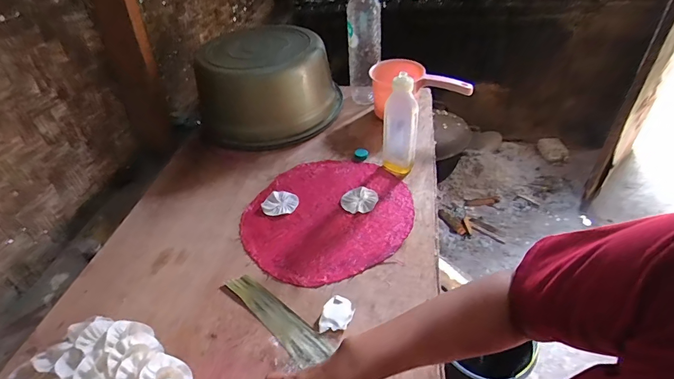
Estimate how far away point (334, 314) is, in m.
0.614
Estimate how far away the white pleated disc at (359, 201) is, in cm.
81.9
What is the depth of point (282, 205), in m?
0.825
